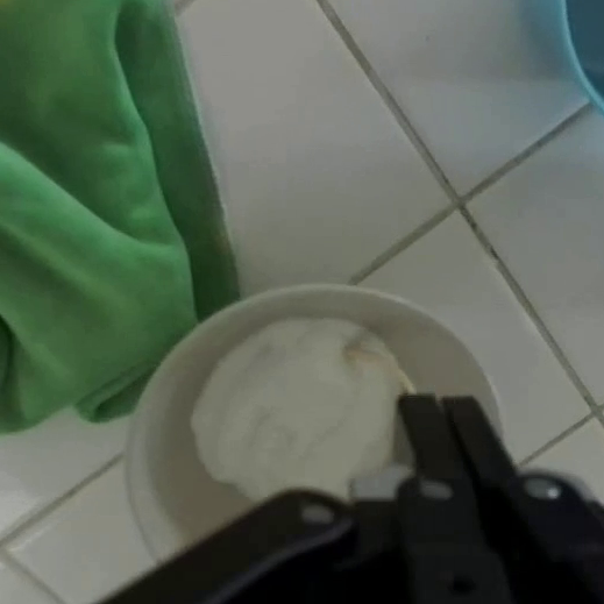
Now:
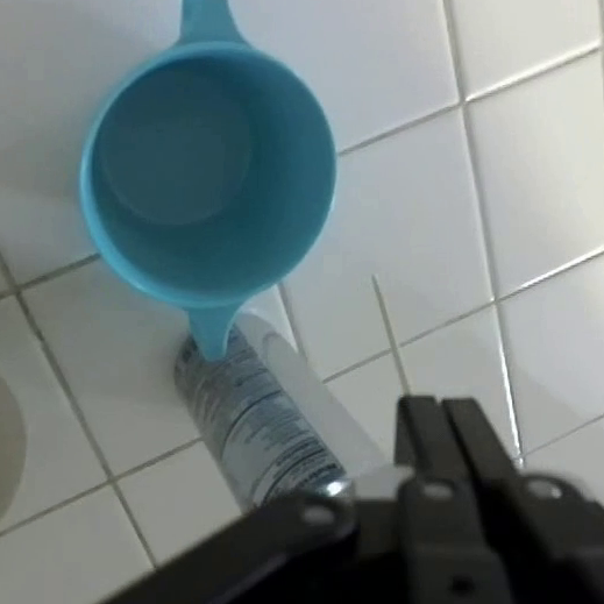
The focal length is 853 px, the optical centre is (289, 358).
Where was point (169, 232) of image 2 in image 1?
out of view
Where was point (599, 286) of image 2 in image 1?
out of view
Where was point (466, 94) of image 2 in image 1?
out of view
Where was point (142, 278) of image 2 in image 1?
out of view
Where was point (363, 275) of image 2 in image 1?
out of view
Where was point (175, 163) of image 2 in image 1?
out of view
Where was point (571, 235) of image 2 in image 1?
out of view
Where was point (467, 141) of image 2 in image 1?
out of view
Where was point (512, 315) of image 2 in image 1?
out of view
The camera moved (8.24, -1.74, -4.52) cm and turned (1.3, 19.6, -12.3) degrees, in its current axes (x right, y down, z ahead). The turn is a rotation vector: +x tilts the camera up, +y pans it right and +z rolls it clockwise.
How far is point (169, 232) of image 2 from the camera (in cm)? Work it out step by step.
In image 1: out of view, so can't triangulate
Depth: about 36.8 cm
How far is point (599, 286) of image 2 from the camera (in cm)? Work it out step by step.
In image 1: out of view, so can't triangulate
Depth: about 47.9 cm
